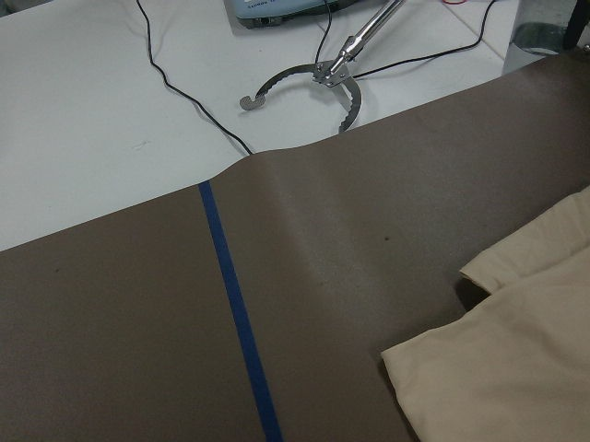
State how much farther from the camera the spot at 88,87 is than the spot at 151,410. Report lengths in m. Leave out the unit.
0.378
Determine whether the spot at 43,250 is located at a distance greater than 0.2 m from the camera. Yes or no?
Yes
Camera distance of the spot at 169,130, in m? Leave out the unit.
0.578
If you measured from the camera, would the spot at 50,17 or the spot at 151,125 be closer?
spot at 151,125
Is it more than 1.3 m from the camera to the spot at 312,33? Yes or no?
No
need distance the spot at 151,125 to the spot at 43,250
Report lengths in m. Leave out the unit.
0.276
